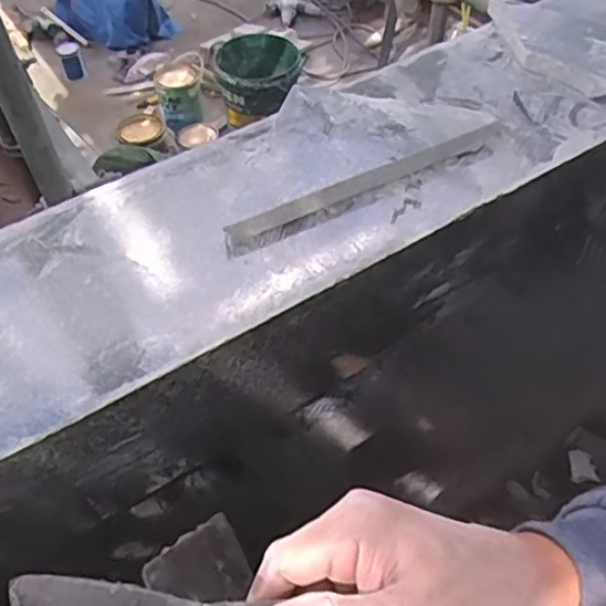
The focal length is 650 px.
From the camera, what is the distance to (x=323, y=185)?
0.506 meters

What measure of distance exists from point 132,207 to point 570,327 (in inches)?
37.56

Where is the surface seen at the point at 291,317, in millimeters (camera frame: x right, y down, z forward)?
(-8, 11, 469)

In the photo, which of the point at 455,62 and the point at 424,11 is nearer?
the point at 455,62

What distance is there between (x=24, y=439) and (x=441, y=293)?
0.363 metres

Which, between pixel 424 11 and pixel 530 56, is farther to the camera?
pixel 424 11

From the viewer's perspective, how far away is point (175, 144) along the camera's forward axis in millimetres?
2149

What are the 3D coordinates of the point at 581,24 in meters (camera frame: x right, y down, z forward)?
(0.272, -0.272, 0.637)

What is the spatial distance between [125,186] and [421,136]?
0.835 ft

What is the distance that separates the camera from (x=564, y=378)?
1.320 m

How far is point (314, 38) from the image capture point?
2381mm

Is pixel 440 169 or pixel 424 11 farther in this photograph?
pixel 424 11

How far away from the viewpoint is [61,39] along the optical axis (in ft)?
7.950

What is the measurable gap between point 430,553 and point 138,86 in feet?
7.573

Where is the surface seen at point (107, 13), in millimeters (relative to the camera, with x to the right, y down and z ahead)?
(-712, -1056, 2349)

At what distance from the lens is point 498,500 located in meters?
1.405

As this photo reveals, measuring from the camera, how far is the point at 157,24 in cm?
242.3

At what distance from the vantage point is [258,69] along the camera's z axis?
80.96 inches

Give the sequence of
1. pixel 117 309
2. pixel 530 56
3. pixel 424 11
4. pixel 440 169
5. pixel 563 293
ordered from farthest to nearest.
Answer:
pixel 424 11, pixel 563 293, pixel 530 56, pixel 440 169, pixel 117 309

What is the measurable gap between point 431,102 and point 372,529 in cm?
41.5

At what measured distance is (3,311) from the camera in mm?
463

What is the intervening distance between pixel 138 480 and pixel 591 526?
0.340 meters

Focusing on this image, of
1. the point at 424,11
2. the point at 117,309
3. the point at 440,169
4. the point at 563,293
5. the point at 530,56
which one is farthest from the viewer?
the point at 424,11
